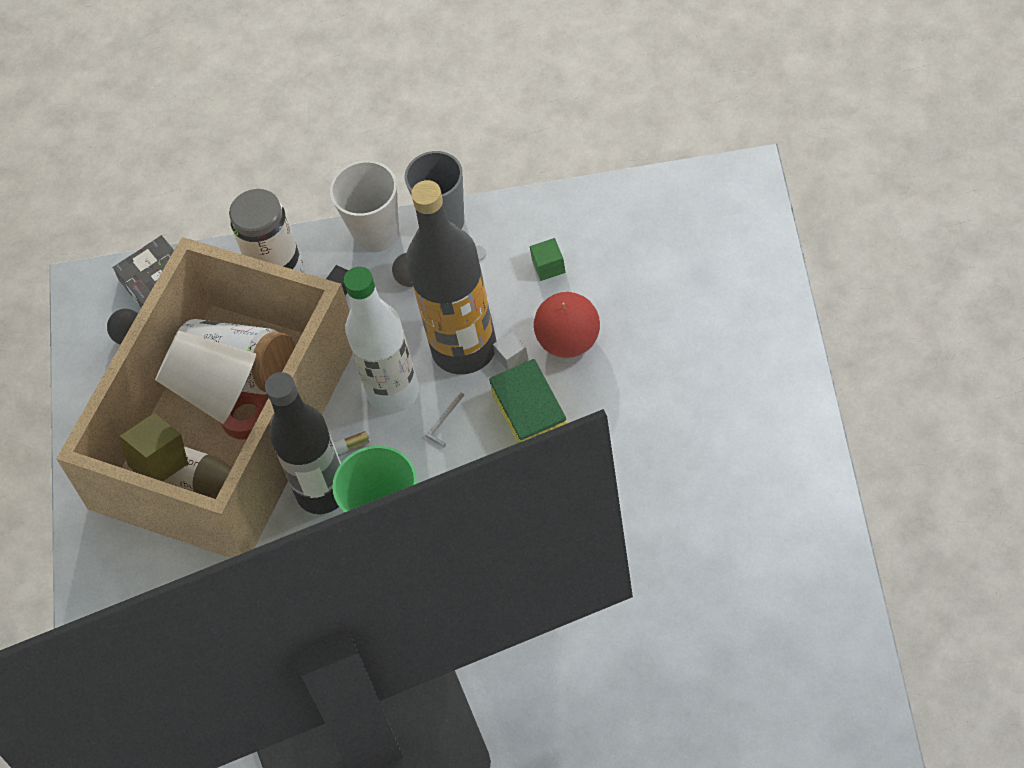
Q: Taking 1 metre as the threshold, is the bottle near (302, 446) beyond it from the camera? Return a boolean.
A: true
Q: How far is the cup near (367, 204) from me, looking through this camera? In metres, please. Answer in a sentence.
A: The scene depth at the cup near (367, 204) is 2.49 metres.
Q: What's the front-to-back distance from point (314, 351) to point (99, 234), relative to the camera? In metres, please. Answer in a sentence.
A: The depth offset of point (99, 234) relative to point (314, 351) is 1.41 metres.
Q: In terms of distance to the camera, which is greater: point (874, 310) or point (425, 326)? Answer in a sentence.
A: For point (874, 310) versus point (425, 326), the deeper object is point (874, 310).
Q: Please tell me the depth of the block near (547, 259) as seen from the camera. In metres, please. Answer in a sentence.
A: Along the camera's viewing axis, the block near (547, 259) is 2.41 metres out.
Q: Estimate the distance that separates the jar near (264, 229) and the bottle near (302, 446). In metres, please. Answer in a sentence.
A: Taking depth into account, the jar near (264, 229) and the bottle near (302, 446) are 0.30 metres apart.
